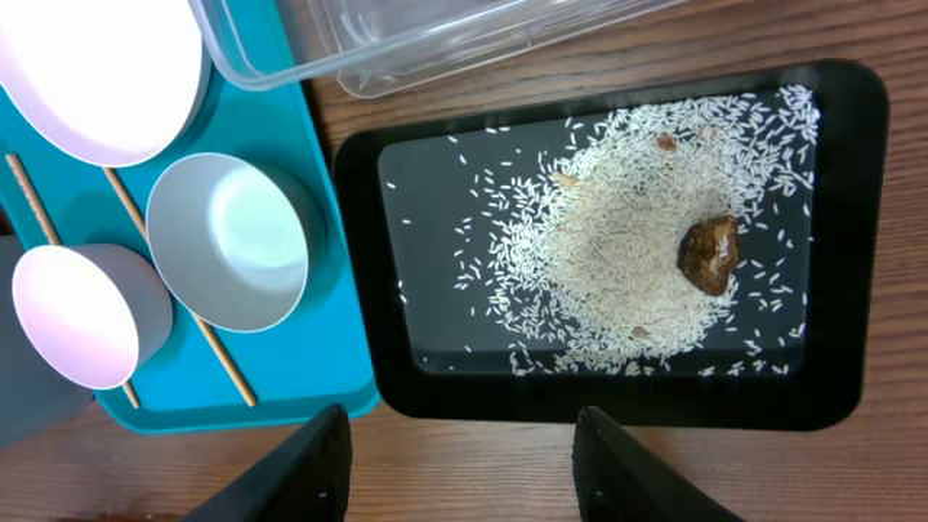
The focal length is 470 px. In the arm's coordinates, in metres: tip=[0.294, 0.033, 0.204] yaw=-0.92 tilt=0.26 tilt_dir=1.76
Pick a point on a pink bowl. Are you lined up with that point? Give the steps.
Pink bowl: at (92, 299)
Spot straight below the gripper: (542, 215)
Gap right in the image ≈ -0.360 m
Gap up in the image ≈ -0.089 m
Image right, in the arm's axes = (cos(yaw), sin(yaw)) = (cos(-0.92), sin(-0.92)) = (0.606, -0.796)
Image up, in the arm's axes = (-sin(yaw), cos(yaw)) = (0.796, 0.606)
Move = gap right × image right + gap up × image up = -0.360 × (0.606, -0.796) + (-0.089) × (0.796, 0.606) = (-0.289, 0.233) m
Goal = tip + move = (0.294, 0.033) + (-0.289, 0.233) = (0.005, 0.266) m
Distance to move = √((-0.289)² + 0.233²) = 0.371 m
Lined up (within 0.02 m)? 0.371 ≥ 0.02, so no
